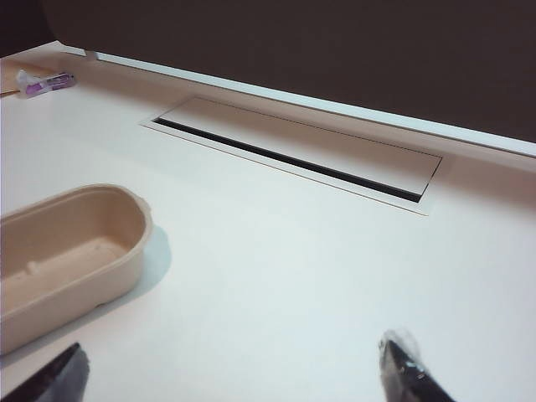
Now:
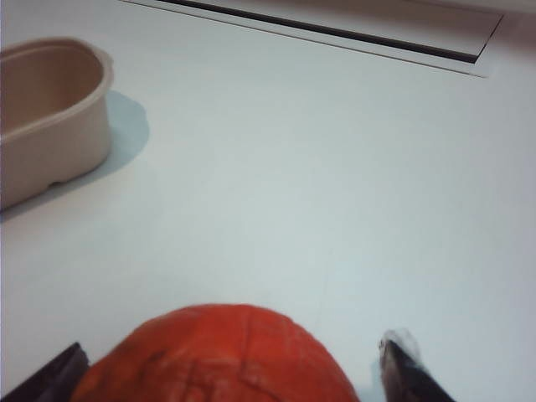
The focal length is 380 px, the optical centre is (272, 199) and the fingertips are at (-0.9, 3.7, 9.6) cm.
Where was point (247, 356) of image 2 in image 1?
out of view
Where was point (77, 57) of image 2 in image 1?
[120, 201]
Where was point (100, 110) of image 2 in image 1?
[141, 250]
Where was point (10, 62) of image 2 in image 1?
[66, 203]
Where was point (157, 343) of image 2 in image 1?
out of view
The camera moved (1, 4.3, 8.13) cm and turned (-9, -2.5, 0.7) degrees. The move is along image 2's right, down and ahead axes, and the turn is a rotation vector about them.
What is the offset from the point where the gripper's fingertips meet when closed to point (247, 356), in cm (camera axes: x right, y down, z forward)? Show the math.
Match in image 1: out of view, so can't triangulate
Depth ≈ 8.4 cm
Right of the camera = (x − centre x) × depth ÷ focal length = (247 − 272) × 8.4 ÷ 380 = -0.6 cm
Down from the camera = (y − centre y) × depth ÷ focal length = (356 − 199) × 8.4 ÷ 380 = 3.5 cm
From the fingertips = (right, down, depth) − fingertips = (-0.6, 3.5, 8.4) − (-0.9, 3.7, 9.6) = (0.3, -0.2, -1.2) cm
Between the fingers? yes
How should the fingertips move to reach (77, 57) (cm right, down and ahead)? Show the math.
Match in image 1: (120, 201)
Lens distortion: small
With the camera's turn undone = (120, 201) rotated by (9, 2.5, -0.7) degrees = (137, 143)
Shift in y = 143 − 57 = 86 px
Pixels from centre = 143 − 199 = -56 px
Depth = (focal length × move down − pixels from centre × move ahead) ÷ shift = (380 × 4.3 − (-56) × 8.13) ÷ 86 = (1634 − (-455.28)) ÷ 86 = 2089.28 ÷ 86 = 24.3 cm
Right of the camera = (x − centre x) × depth ÷ focal length = (77 − 272) × 24.3 ÷ 380 = -12.5 cm
Down from the camera = (y − centre y) × depth ÷ focal length = (57 − 199) × 24.3 ÷ 380 = -9.1 cm
From the fingertips = (right, down, depth) − fingertips = (-12.5, -9.1, 24.3) − (-0.9, 3.7, 9.6) = (-11.6, -12.8, 14.7) cm
Between the fingers? no
